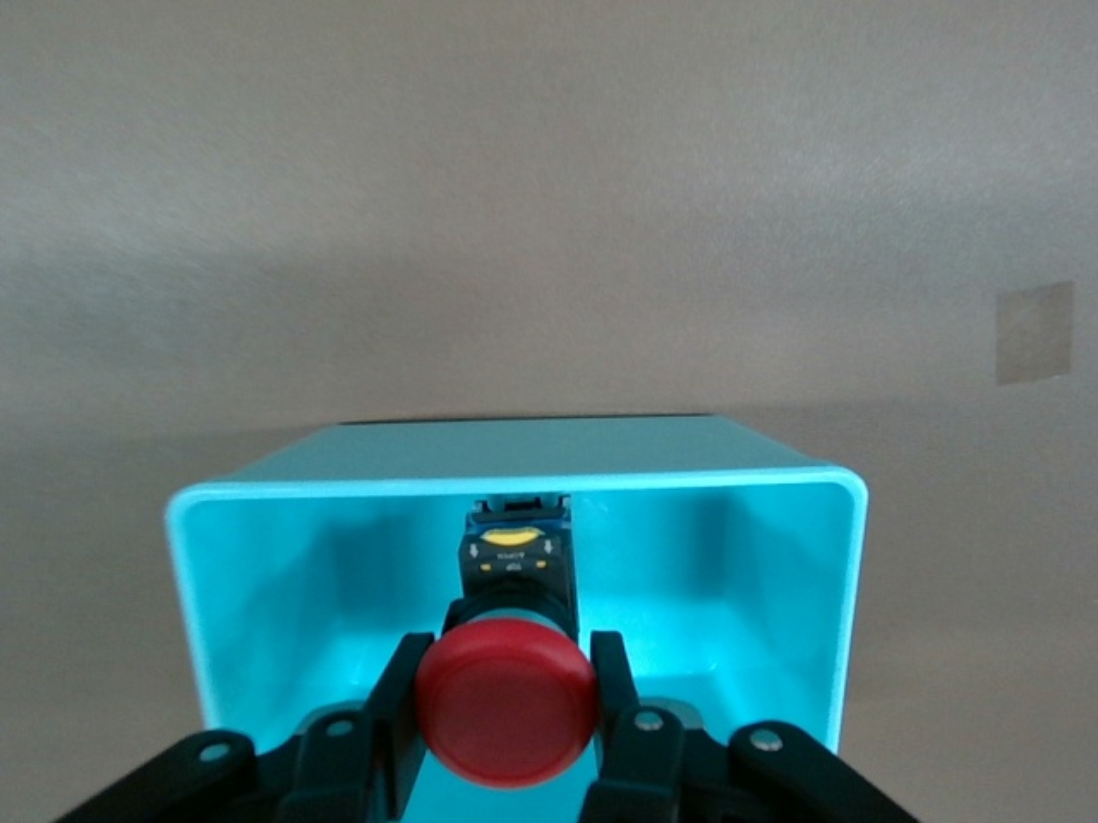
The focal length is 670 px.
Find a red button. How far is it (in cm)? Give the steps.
Position in the image: (505, 686)
Opposite edges: (417, 710), (596, 696)
Apparent span = sqrt((596 - 417)**2 + (710 - 696)**2) = 180 px
Real span ~ 3.6 cm
Depth = focal length * real span / apparent span = 670 * 3.6 / 180 = 13.4 cm
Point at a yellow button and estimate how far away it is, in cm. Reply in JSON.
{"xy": [508, 539], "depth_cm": 16.2}
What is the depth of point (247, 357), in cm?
19.5
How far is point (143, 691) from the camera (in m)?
0.22
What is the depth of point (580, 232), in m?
0.19
